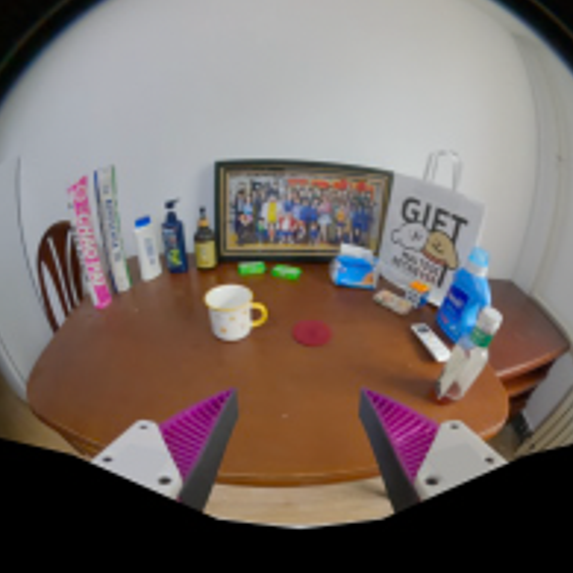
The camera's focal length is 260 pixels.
**Guess how far the spot at pixel 116,295 is from the lens.
A: 63.6 cm
B: 168.7 cm
C: 103.6 cm**
A

**Tell me whether the spot at pixel 171,427 is closer to the camera than the white sign at 433,239.
A: No
B: Yes**
B

**Quick one: depth of the spot at pixel 451,315?
A: 51.7 cm
B: 108.8 cm**
A

**In terms of distance to the camera, which is greater: the spot at pixel 221,277 or the spot at pixel 168,404?
A: the spot at pixel 221,277
B: the spot at pixel 168,404**
A

**Estimate depth: the spot at pixel 345,218.
A: 35.8 cm
B: 76.4 cm**
B

